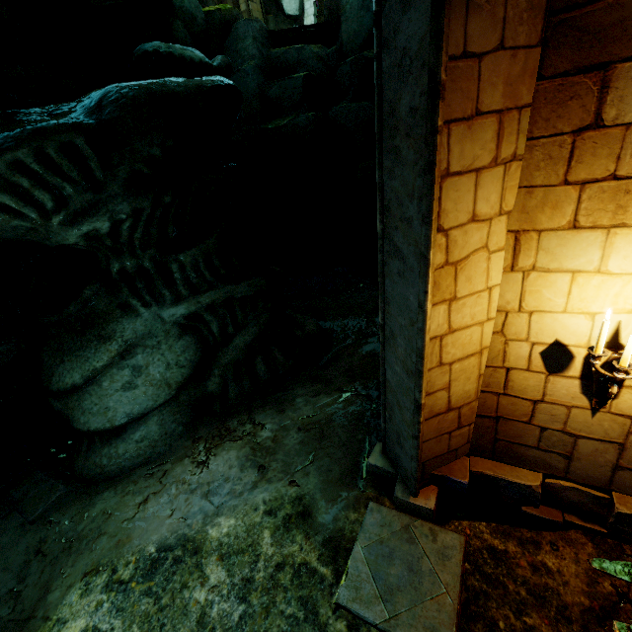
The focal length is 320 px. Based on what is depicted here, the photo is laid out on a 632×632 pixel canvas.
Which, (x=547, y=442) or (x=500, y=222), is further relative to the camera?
(x=547, y=442)

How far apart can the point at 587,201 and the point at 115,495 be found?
668cm

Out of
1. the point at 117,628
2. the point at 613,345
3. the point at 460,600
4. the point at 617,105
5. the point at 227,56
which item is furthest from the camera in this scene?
the point at 227,56

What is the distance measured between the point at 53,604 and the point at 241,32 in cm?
1421

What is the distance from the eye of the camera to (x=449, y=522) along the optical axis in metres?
3.66

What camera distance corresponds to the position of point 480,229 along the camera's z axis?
8.21 feet

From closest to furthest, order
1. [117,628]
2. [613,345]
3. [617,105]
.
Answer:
[617,105]
[613,345]
[117,628]

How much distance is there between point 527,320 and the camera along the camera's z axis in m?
2.83

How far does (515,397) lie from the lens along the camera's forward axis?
10.5 feet

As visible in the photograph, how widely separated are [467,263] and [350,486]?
3.28 m

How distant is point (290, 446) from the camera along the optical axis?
497cm

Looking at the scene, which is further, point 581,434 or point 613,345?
point 581,434

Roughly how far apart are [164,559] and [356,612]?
7.86 ft

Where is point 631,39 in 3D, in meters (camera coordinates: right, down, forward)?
(1.86, -1.63, 1.87)

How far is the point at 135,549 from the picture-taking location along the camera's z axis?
406 centimetres

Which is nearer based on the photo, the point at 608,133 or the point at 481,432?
the point at 608,133

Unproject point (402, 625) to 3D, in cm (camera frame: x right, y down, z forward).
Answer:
(81, 291, 297)

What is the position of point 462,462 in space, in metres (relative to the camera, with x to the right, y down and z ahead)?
(1.74, 1.74, 3.75)

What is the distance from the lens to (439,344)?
291 centimetres

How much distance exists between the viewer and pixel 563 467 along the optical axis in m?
3.32

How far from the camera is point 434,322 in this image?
2773 mm

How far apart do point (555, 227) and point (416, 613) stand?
3.69 metres

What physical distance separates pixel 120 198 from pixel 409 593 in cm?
577
